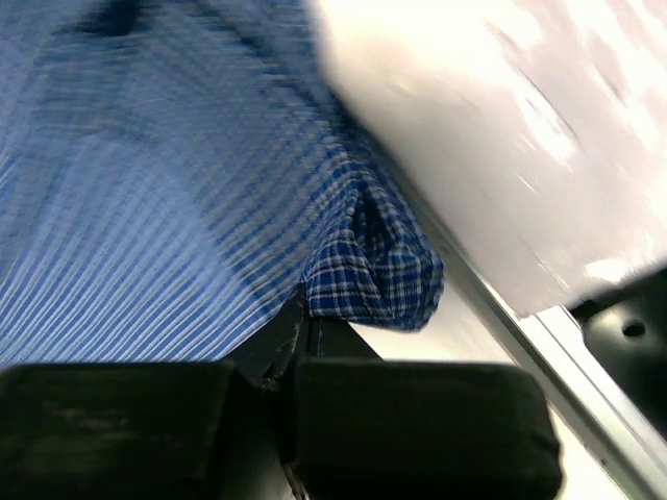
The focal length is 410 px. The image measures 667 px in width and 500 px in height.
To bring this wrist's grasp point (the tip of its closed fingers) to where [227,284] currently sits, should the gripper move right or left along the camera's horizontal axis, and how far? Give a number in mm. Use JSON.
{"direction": "left", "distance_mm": 41}

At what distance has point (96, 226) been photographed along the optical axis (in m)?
0.21

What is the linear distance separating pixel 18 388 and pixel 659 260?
6.05 inches

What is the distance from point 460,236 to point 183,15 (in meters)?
0.13

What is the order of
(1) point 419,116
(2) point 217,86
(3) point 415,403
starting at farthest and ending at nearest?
(2) point 217,86, (1) point 419,116, (3) point 415,403

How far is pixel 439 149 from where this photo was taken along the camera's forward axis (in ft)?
0.44

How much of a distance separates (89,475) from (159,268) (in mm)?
187

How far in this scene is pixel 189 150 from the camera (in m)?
0.17

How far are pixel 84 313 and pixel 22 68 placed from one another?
129 millimetres

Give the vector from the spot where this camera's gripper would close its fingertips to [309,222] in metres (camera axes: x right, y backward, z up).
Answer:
(-0.003, -0.007, 0.029)

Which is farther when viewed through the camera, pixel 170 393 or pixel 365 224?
pixel 365 224

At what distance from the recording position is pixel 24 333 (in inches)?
9.99

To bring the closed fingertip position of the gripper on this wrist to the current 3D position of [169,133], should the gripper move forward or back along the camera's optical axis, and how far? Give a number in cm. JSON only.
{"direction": "forward", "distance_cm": 2.6}

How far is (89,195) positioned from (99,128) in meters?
0.04

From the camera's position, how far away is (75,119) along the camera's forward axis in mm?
194

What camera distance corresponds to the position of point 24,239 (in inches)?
9.24

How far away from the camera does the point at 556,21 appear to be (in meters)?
0.11

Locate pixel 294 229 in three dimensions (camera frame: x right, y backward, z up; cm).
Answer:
(-1.5, -16.1, 0.9)

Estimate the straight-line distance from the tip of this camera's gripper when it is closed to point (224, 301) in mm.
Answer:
58

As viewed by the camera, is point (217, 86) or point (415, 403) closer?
point (415, 403)

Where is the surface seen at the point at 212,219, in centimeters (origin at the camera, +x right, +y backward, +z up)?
(-5.3, -17.8, 1.5)

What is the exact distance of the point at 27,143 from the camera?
0.686 ft

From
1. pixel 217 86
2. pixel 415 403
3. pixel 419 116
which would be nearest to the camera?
pixel 415 403

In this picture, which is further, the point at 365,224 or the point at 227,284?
the point at 227,284

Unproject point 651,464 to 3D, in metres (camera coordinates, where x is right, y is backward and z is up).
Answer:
(0.116, -0.149, -0.077)

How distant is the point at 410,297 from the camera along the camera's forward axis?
0.14m
